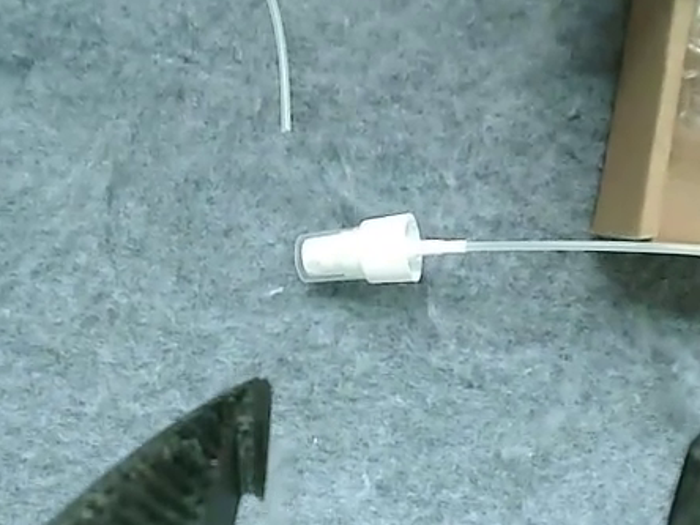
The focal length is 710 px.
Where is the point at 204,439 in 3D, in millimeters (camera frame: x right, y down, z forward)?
(-22, 27, 107)

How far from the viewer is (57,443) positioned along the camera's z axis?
0.873ft

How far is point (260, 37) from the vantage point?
0.831 ft

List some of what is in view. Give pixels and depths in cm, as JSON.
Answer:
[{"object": "loose thin tube", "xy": [281, 46], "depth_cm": 23.7}, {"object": "cardboard box", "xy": [629, 95], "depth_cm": 24.2}]

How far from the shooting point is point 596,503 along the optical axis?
26.8cm

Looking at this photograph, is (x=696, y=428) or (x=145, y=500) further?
(x=696, y=428)

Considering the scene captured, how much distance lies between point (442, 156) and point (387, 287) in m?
0.051

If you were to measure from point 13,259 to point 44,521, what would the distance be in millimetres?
101

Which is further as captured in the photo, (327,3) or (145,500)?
(327,3)

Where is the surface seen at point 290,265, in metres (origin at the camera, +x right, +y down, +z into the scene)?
(-0.022, 0.001, 0.260)

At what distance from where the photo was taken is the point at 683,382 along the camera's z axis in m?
0.264

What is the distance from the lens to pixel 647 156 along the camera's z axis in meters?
0.220

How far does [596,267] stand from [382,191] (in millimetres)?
82

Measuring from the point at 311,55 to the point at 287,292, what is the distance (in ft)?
0.281

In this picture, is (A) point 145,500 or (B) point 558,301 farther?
(B) point 558,301

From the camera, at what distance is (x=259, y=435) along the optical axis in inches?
4.51

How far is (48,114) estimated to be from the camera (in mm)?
255

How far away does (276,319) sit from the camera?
0.262 m
